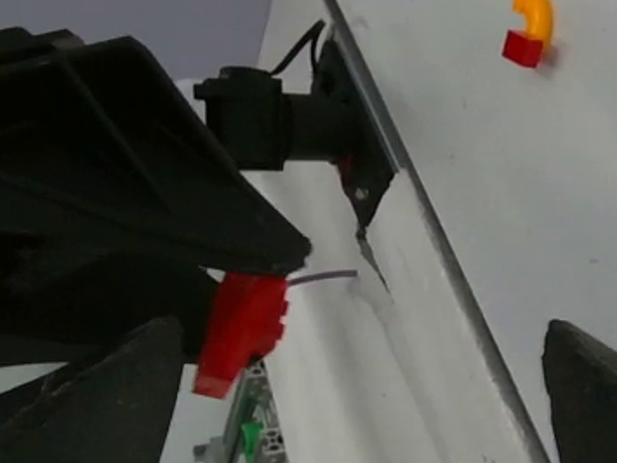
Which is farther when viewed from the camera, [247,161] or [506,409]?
[247,161]

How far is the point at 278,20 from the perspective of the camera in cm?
85.8

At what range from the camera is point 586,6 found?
35.0 cm

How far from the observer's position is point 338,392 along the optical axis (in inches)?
29.28

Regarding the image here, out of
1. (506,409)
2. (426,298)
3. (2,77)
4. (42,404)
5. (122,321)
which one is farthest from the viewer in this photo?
(426,298)

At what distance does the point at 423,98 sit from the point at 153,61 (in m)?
0.358

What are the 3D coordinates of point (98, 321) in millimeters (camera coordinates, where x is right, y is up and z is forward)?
(-59, -26, 202)

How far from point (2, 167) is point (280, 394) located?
0.813 meters

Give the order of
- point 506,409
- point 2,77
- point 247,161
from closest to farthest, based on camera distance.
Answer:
point 2,77, point 506,409, point 247,161

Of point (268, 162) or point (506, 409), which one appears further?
point (268, 162)

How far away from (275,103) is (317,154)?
0.064m

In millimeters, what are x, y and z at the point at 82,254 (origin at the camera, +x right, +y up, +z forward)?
(-68, -7, 217)

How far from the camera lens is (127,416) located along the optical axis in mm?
118

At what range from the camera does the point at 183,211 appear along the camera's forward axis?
0.179m

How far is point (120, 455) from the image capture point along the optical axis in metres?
0.115

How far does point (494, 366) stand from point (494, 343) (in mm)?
16

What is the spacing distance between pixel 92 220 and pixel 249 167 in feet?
1.436

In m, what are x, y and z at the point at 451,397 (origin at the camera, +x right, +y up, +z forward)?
(0.104, -0.122, 0.490)

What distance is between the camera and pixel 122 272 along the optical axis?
21.6cm

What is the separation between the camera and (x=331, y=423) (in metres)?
0.766

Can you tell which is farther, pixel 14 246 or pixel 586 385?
pixel 14 246

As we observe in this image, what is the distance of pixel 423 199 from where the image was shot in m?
0.533

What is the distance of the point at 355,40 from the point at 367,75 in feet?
0.146
